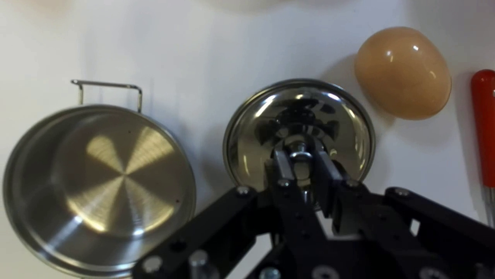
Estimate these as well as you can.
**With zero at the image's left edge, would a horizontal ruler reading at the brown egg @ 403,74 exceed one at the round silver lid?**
yes

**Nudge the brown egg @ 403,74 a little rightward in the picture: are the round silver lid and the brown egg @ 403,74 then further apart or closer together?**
further apart

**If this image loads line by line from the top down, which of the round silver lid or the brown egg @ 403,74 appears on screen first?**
the brown egg

